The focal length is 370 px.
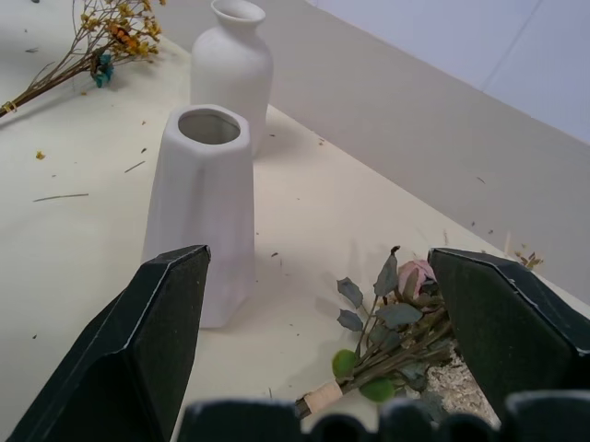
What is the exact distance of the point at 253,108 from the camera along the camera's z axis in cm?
34.5

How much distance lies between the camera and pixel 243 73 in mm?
316

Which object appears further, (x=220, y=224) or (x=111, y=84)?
(x=111, y=84)

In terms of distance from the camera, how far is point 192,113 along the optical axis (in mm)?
185

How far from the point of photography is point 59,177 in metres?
0.318

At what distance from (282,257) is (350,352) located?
0.322 feet

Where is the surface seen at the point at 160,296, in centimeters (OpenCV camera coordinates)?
(-2.5, 1.5, 7.0)

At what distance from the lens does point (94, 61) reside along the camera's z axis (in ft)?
1.351

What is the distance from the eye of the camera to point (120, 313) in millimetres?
65

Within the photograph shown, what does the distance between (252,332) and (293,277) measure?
0.063 m

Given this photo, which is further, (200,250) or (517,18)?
(517,18)

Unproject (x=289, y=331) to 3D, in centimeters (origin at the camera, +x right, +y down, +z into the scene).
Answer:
(-0.1, 8.4, 27.3)

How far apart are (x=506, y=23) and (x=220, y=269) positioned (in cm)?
64.6

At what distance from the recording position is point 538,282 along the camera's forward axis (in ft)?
0.234

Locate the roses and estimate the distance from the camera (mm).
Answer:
[397, 317], 270 mm

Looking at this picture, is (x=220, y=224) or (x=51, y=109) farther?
(x=51, y=109)

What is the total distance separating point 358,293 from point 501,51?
55.4 centimetres

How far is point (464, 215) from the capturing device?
0.433m
